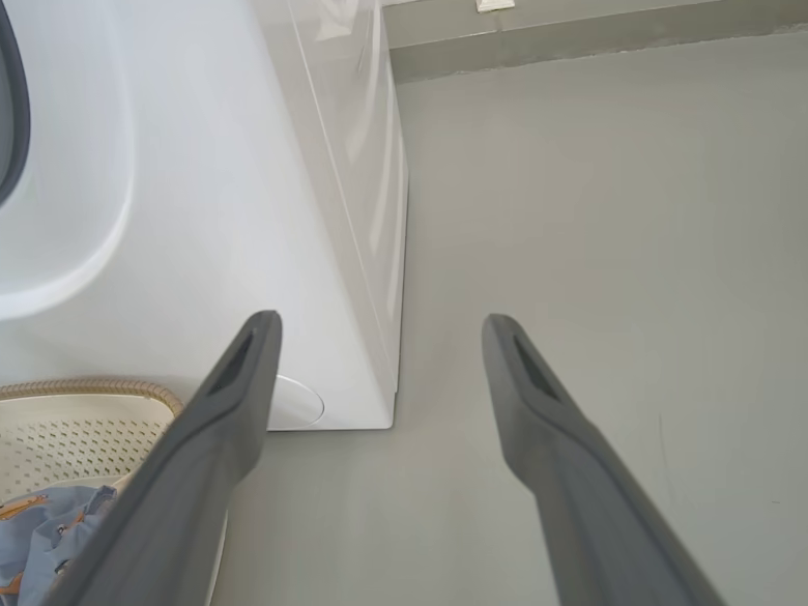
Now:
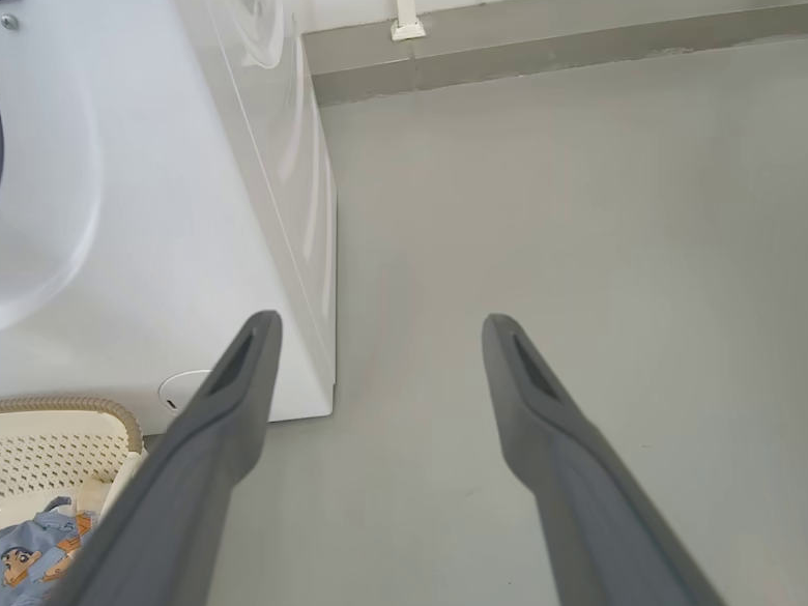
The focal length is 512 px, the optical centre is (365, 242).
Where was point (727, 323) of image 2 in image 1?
out of view
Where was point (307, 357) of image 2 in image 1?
[367, 362]
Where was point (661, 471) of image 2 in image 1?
[798, 537]
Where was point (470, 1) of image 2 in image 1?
out of view
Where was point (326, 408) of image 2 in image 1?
[387, 419]
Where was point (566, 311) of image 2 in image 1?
[676, 327]
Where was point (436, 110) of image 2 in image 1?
[521, 89]
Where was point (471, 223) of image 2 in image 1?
[561, 217]
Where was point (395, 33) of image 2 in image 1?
[481, 4]
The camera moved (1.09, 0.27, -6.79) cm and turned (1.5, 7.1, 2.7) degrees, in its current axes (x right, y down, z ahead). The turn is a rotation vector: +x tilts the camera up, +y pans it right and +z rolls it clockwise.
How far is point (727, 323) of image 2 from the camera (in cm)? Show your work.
In image 1: out of view, so can't triangulate
Depth ≈ 55.6 cm
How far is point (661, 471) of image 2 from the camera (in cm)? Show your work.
In image 1: (798, 537)
Lens distortion: too large to triangulate
Depth ≈ 45.3 cm
